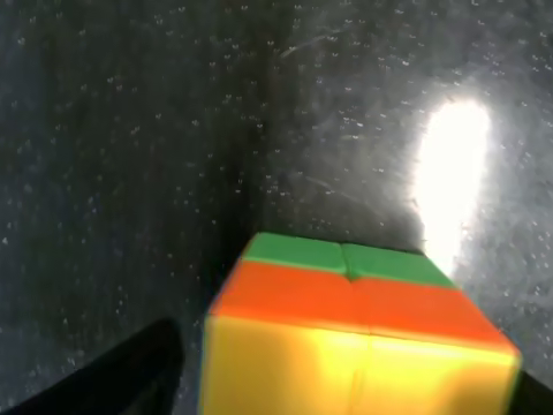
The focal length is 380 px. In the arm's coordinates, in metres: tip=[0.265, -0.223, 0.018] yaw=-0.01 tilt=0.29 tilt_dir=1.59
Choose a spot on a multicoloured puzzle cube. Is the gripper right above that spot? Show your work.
Multicoloured puzzle cube: at (351, 329)
Going straight down, the gripper lands at: (313, 326)
Offset right in the image ≈ 0.007 m
Offset up in the image ≈ 0.016 m
Image right, in the arm's axes = (cos(yaw), sin(yaw)) = (cos(-0.01), sin(-0.01)) = (1.000, -0.010)
Image up, in the arm's axes = (-sin(yaw), cos(yaw)) = (0.010, 1.000)
Move = offset right × image right + offset up × image up = 0.007 × (1.000, -0.010) + 0.016 × (0.010, 1.000) = (0.007, 0.016) m
Goal = tip + move = (0.265, -0.223) + (0.007, 0.016) = (0.272, -0.207) m
Length of the move = √(0.007² + 0.016²) = 0.017 m
Lined up (within 0.02 m)? 0.017 < 0.02, so yes
